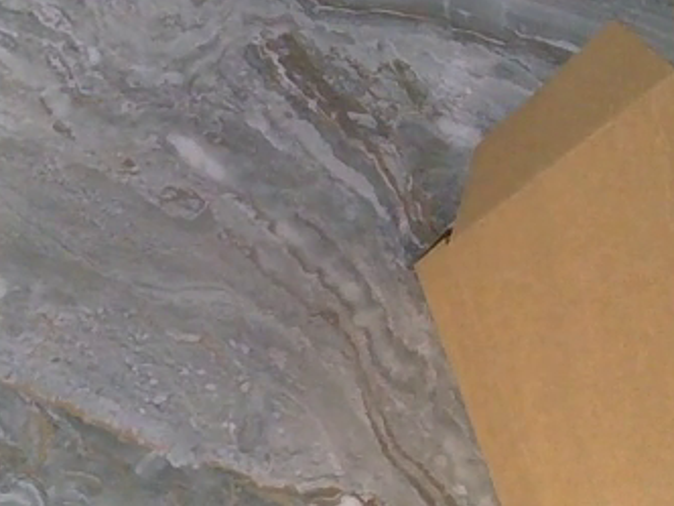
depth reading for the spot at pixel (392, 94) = 44 centimetres
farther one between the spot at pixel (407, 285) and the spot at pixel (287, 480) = the spot at pixel (407, 285)
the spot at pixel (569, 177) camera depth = 31 centimetres
